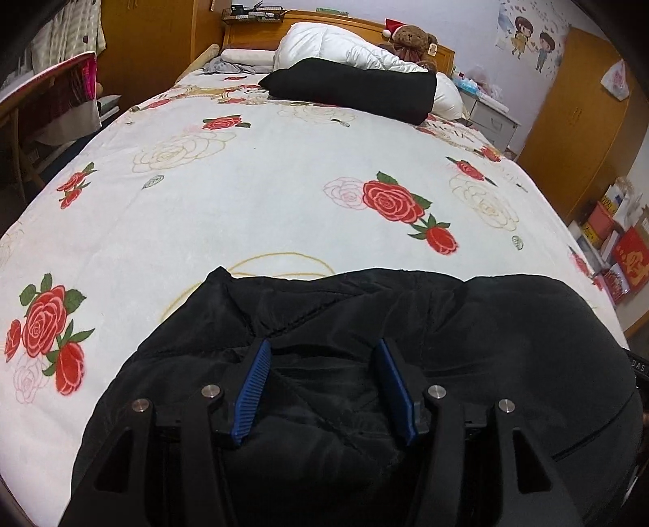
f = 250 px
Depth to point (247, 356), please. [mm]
95 millimeters.
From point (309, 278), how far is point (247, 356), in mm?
127 millimeters.
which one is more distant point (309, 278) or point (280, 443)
Point (309, 278).
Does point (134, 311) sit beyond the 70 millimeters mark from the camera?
Yep.
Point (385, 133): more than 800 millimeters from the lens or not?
Nope.
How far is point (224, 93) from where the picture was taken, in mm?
614 millimeters.
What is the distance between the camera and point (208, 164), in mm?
309 millimeters.
